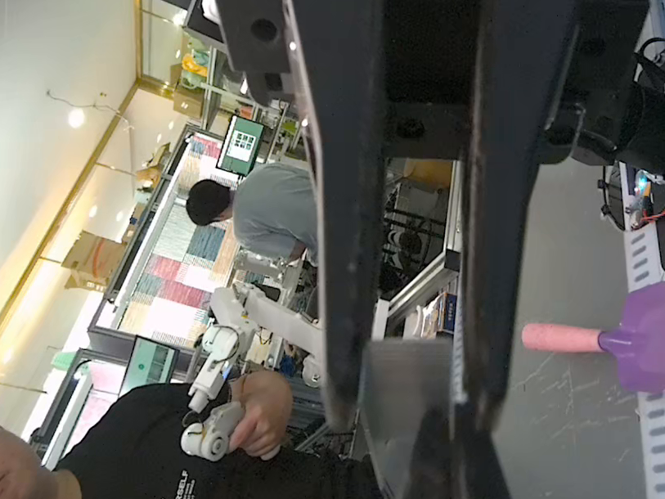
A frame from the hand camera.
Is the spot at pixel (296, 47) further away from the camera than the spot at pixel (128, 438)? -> Nope
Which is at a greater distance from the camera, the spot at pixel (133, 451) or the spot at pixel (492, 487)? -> spot at pixel (133, 451)
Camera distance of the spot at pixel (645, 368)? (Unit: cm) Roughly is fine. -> 38
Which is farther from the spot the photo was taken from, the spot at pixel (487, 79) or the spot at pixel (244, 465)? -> spot at pixel (244, 465)
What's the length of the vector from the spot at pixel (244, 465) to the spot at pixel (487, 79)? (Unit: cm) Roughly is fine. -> 93
